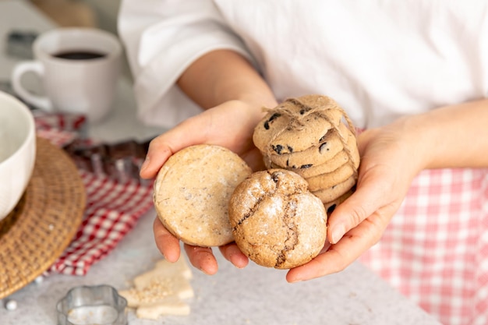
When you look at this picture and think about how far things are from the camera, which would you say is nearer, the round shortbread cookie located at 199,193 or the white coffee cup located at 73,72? round shortbread cookie
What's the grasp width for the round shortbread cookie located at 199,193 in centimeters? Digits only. 7.5
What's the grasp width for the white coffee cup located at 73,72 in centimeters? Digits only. 11.7
